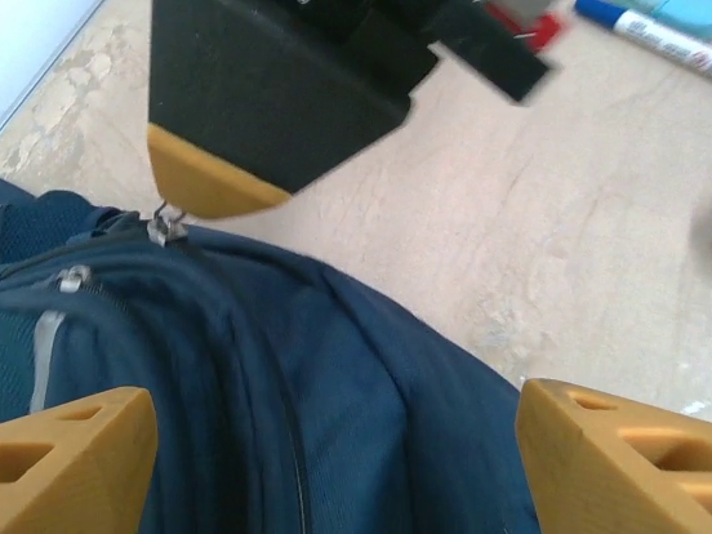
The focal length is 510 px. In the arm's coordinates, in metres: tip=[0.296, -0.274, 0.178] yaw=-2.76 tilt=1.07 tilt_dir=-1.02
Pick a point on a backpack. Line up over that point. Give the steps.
Backpack: at (388, 397)
Where the gripper would land: (445, 498)
Error right in the image ~ -0.012 m
Error up in the image ~ 0.030 m
Image right, in the arm's axes = (cos(yaw), sin(yaw)) = (cos(-2.76), sin(-2.76)) = (-0.928, -0.372)
Image up, in the arm's axes = (-sin(yaw), cos(yaw)) = (0.372, -0.928)
Move = error right * image right + error up * image up = -0.012 * (-0.928, -0.372) + 0.030 * (0.372, -0.928) = (0.022, -0.023) m
Goal = tip + move = (0.296, -0.274) + (0.022, -0.023) = (0.318, -0.297) m
Length of the move = sqrt(0.022**2 + (-0.023)**2) = 0.032 m
Already lined up (within 0.02 m)? 0.032 >= 0.02, so no
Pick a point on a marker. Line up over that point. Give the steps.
Marker: at (692, 53)
Where the gripper would land: (445, 498)
Error right in the image ~ 0.172 m
Error up in the image ~ 0.228 m
Image right, in the arm's axes = (cos(yaw), sin(yaw)) = (cos(-2.76), sin(-2.76)) = (-0.928, -0.372)
Image up, in the arm's axes = (-sin(yaw), cos(yaw)) = (0.372, -0.928)
Move = error right * image right + error up * image up = 0.172 * (-0.928, -0.372) + 0.228 * (0.372, -0.928) = (-0.075, -0.276) m
Goal = tip + move = (0.296, -0.274) + (-0.075, -0.276) = (0.221, -0.550) m
Length of the move = sqrt((-0.075)**2 + (-0.276)**2) = 0.286 m
Already lined up (within 0.02 m)? 0.286 >= 0.02, so no
